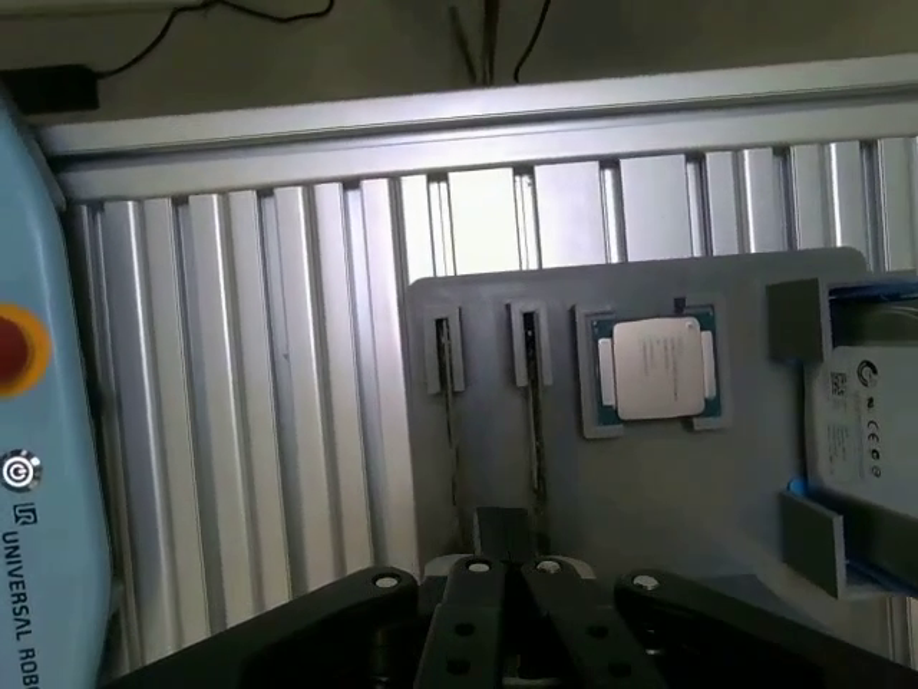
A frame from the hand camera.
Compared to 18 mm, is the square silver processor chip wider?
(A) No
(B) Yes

B

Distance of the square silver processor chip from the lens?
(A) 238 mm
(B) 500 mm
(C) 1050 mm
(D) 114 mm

A

